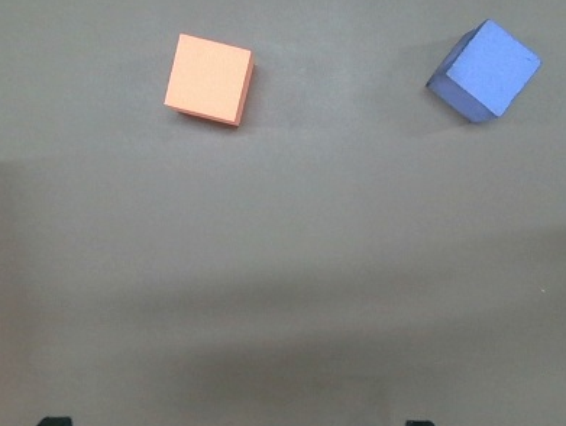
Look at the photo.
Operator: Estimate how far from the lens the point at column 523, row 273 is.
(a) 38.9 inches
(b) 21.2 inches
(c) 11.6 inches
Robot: (b) 21.2 inches
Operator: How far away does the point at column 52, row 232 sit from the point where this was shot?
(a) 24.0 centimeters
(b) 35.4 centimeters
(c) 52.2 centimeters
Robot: (c) 52.2 centimeters
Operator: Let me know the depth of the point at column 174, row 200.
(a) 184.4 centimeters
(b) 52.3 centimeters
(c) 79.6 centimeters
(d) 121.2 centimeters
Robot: (b) 52.3 centimeters
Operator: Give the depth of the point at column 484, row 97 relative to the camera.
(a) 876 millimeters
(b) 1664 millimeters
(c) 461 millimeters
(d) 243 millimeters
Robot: (c) 461 millimeters
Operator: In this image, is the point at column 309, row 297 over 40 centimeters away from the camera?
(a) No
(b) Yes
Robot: (b) Yes
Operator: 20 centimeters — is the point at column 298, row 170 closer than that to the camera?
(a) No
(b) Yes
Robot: (a) No
